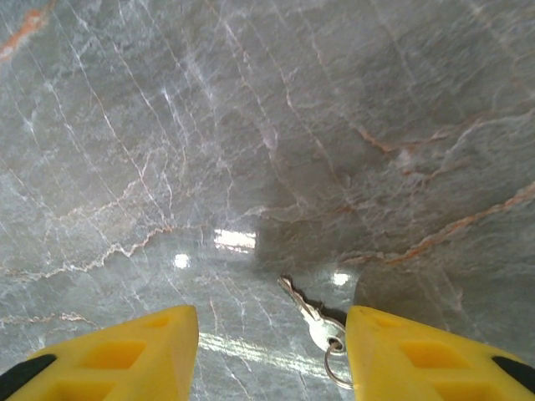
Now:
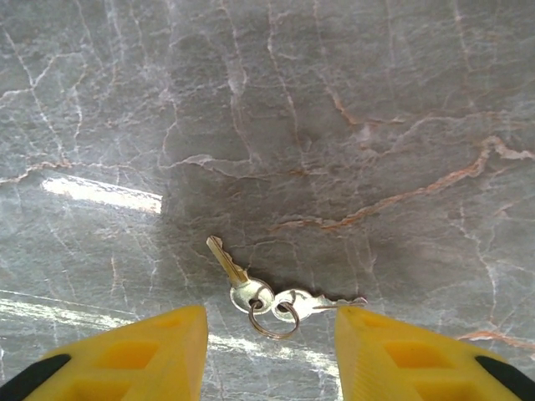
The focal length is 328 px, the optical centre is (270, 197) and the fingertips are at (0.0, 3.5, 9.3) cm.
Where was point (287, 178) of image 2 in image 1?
[336, 216]
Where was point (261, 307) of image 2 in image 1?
[341, 348]
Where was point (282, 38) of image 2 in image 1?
[298, 92]
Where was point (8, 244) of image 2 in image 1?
[146, 292]
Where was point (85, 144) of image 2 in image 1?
[177, 211]
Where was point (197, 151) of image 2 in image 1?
[253, 204]
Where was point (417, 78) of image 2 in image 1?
[448, 87]
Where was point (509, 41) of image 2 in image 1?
out of view
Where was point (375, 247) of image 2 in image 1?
[457, 280]
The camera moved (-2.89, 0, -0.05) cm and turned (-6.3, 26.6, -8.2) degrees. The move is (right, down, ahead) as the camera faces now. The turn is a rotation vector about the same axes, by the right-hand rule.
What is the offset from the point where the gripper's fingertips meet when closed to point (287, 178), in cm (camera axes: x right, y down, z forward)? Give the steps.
In image 1: (336, 216)
Lens distortion: small
Without the rotation = (336, 216) rotated by (6.3, -26.6, 8.2) degrees = (180, 178)
Parallax in x = 180 - 287 = -107 px
Pixels from centre = 180 - 270 = -90 px
Depth = (focal length · move right - pixels from centre · move ahead) / parallax = (328 · (-2.89) - (-90) · (-0.05)) / (-107) = (-947.92 - 4.5) / (-107) = -952.42 / (-107) = 8.9 cm
Right of the camera = (x - centre x) · depth / focal length = (287 - 270) · 8.9 / 328 = 0.5 cm
Down from the camera = (y - centre y) · depth / focal length = (178 - 197) · 8.9 / 328 = -0.5 cm
From the fingertips = (right, down, depth) - fingertips = (0.5, -0.5, 8.9) - (0.0, 3.5, 9.3) = (0.5, -4.0, -0.4) cm
Would the fingertips close on that exact spot? no
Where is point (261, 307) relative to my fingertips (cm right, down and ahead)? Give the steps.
In image 1: (341, 348)
Lens distortion: small
Without the rotation = (341, 348) rotated by (6.3, -26.6, 8.2) degrees = (167, 306)
Parallax in x = 167 - 261 = -94 px
Pixels from centre = 167 - 270 = -103 px
Depth = (focal length · move right - pixels from centre · move ahead) / parallax = (328 · (-2.89) - (-103) · (-0.05)) / (-94) = (-947.92 - 5.15) / (-94) = -953.07 / (-94) = 10.1 cm
Right of the camera = (x - centre x) · depth / focal length = (261 - 270) · 10.1 / 328 = -0.3 cm
Down from the camera = (y - centre y) · depth / focal length = (307 - 197) · 10.1 / 328 = 3.4 cm
From the fingertips = (right, down, depth) - fingertips = (-0.3, 3.4, 10.1) - (0.0, 3.5, 9.3) = (-0.3, -0.1, 0.8) cm
Would the fingertips close on that exact spot? maybe
